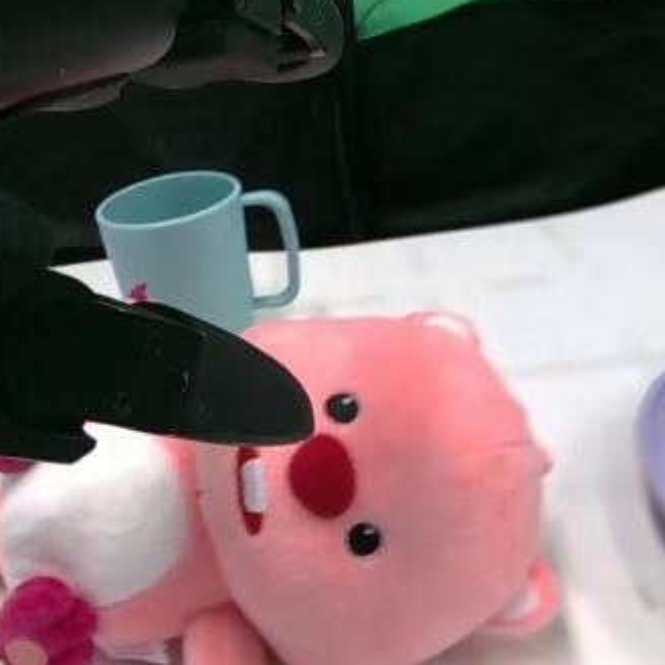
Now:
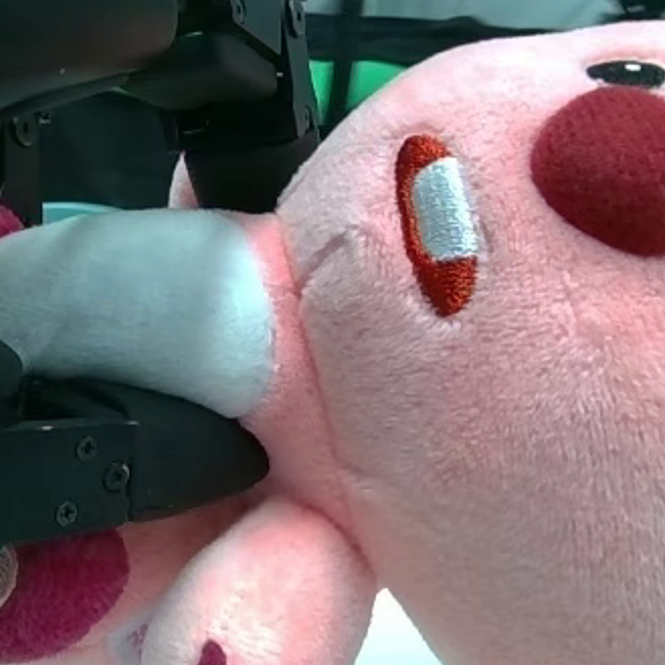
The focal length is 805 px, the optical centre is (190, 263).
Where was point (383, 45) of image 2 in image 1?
out of view
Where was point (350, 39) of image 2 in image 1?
out of view
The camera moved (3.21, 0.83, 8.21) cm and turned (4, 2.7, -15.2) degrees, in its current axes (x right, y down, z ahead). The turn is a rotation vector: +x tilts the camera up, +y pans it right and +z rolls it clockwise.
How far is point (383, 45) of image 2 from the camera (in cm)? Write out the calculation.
Match in image 1: out of view, so can't triangulate
Estimated depth: about 114.8 cm
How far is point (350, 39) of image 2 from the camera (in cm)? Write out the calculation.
Match in image 1: out of view, so can't triangulate
Estimated depth: about 85.3 cm
